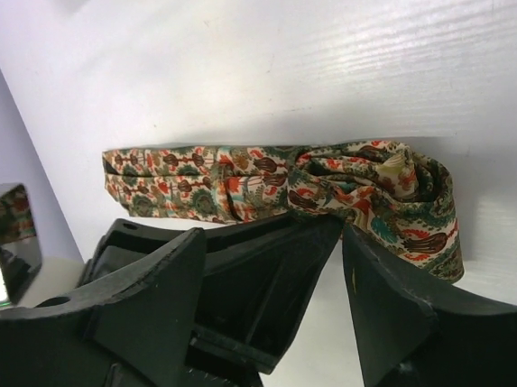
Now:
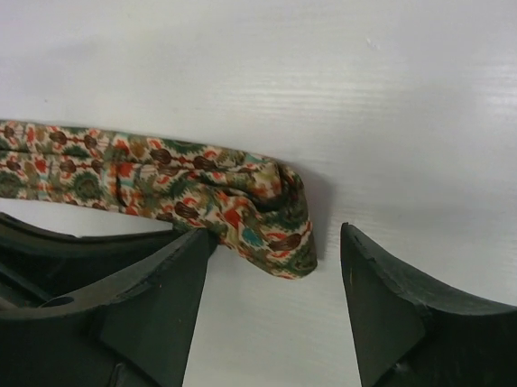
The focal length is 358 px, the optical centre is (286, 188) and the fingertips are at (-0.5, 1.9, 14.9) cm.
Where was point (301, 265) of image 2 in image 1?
[442, 274]
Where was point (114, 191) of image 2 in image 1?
[227, 208]
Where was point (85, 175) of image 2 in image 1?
[200, 192]
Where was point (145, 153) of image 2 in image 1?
[249, 165]
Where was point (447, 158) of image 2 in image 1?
out of view
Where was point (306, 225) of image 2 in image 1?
[454, 223]
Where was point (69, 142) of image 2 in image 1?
[181, 162]
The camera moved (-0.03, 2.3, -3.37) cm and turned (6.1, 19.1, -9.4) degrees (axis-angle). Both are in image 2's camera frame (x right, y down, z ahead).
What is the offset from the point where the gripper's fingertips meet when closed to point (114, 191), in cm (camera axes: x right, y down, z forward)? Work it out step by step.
Same point in image 1: (227, 208)
Lens distortion: small
Corrected for the turn = (227, 208) rotated by (-6.1, -19.1, 9.4) degrees = (85, 230)
Disparity in y = 230 - 191 = 39 px
Pixels from centre = 230 - 188 = 42 px
Depth = (focal length * move down - pixels from centre * move ahead) / disparity = (358 * 2.3 - 42 * (-3.37)) / 39 = (823.4 - (-141.54)) / 39 = 964.94 / 39 = 24.7 cm
Right of the camera = (x - centre x) * depth / focal length = (114 - 286) * 24.7 / 358 = -11.9 cm
Down from the camera = (y - centre y) * depth / focal length = (191 - 188) * 24.7 / 358 = 0.2 cm
From the fingertips = (right, down, depth) - fingertips = (-11.9, 0.2, 24.7) - (-0.5, 1.9, 14.9) = (-11.4, -1.7, 9.8) cm
Between the fingers? no
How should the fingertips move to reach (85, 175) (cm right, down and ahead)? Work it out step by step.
Same point in image 1: (200, 192)
Lens distortion: small
Corrected for the turn = (200, 192) rotated by (-6.1, -19.1, 9.4) degrees = (54, 207)
Disparity in y = 207 - 175 = 32 px
Pixels from centre = 207 - 188 = 19 px
Depth = (focal length * move down - pixels from centre * move ahead) / disparity = (358 * 2.3 - 19 * (-3.37)) / 32 = (823.4 - (-64.03)) / 32 = 887.43 / 32 = 27.7 cm
Right of the camera = (x - centre x) * depth / focal length = (85 - 286) * 27.7 / 358 = -15.6 cm
Down from the camera = (y - centre y) * depth / focal length = (175 - 188) * 27.7 / 358 = -1.0 cm
From the fingertips = (right, down, depth) - fingertips = (-15.6, -1.0, 27.7) - (-0.5, 1.9, 14.9) = (-15.1, -2.9, 12.8) cm
Between the fingers? no
